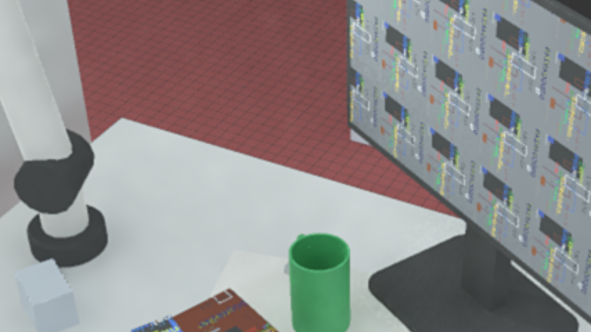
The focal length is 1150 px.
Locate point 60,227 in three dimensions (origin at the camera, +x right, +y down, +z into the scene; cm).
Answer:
(-28.0, 7.5, 140.7)

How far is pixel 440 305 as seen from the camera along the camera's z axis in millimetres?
1329

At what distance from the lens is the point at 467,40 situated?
116.2 centimetres

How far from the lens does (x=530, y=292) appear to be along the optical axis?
1.341 m

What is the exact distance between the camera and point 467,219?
1274mm

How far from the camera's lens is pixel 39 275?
133.5 centimetres

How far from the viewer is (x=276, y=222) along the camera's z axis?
148.4 cm

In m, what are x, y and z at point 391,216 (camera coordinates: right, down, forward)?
(0.124, 0.066, 1.486)

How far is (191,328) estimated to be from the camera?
1.314 m

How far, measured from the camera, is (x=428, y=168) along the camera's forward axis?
1.309 metres
